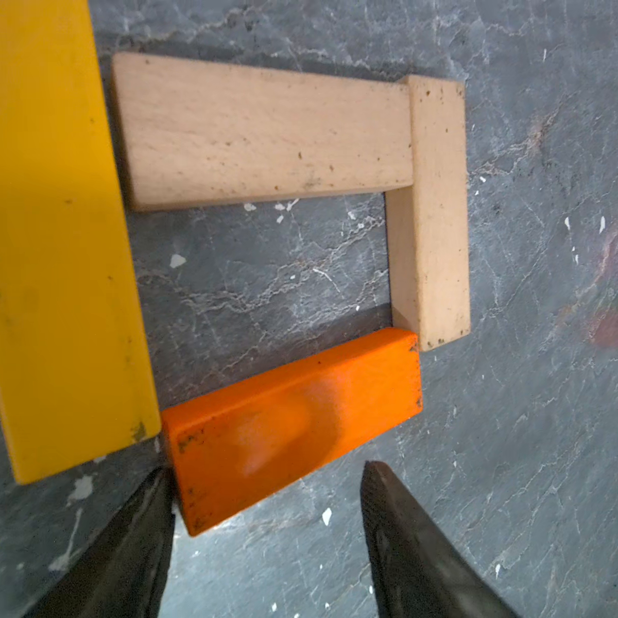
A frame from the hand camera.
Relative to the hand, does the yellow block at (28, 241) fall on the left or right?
Left.

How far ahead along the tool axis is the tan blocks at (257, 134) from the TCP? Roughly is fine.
0.03 m.

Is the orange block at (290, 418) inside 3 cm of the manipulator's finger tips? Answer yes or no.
Yes.

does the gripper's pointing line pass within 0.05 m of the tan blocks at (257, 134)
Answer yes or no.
No.

